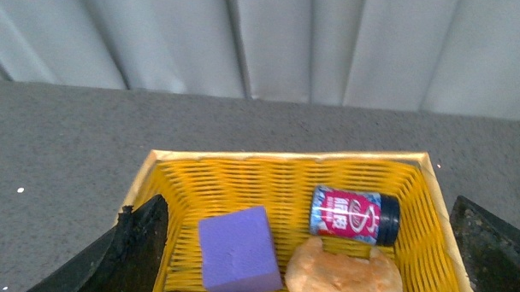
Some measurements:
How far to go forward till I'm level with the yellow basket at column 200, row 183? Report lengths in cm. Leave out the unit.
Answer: 21.2
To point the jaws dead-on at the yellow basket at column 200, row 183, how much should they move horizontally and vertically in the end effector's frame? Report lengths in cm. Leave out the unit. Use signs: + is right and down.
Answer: (-8.6, 14.7)
